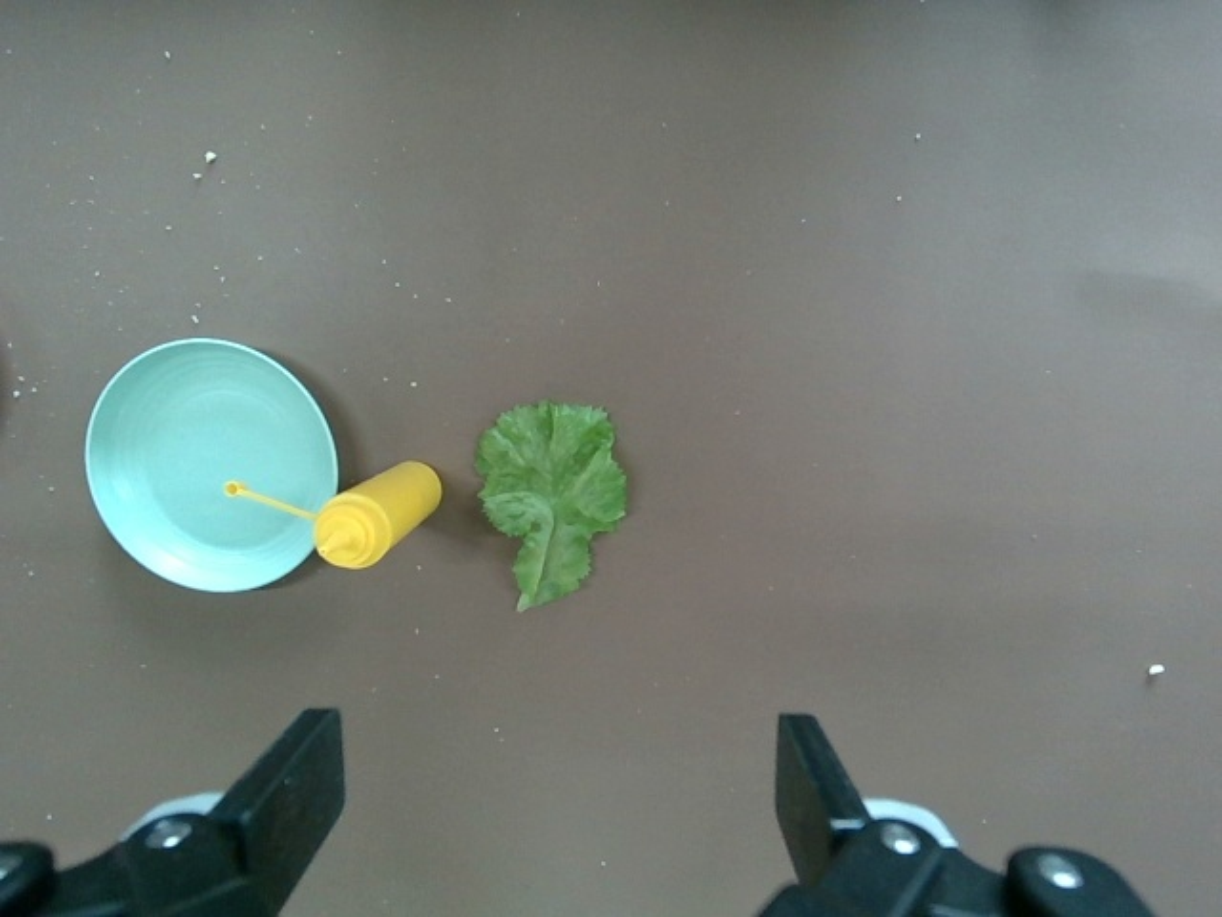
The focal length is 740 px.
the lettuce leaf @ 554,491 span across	10.8 cm
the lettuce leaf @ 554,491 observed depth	57.7 cm
